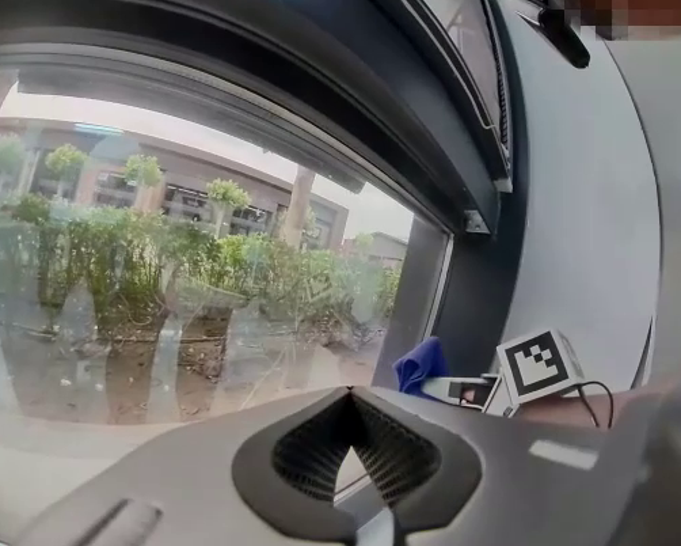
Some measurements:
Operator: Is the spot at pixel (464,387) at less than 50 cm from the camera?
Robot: yes
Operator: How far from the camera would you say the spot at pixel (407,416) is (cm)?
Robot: That's 6.7 cm.
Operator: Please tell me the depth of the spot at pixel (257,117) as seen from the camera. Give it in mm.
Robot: The spot at pixel (257,117) sits about 140 mm away.
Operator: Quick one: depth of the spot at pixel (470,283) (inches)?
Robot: 12.4 in, roughly.
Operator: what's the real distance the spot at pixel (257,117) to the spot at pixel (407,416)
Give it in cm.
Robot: Approximately 21.8 cm.
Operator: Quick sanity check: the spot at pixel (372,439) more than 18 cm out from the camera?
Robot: no
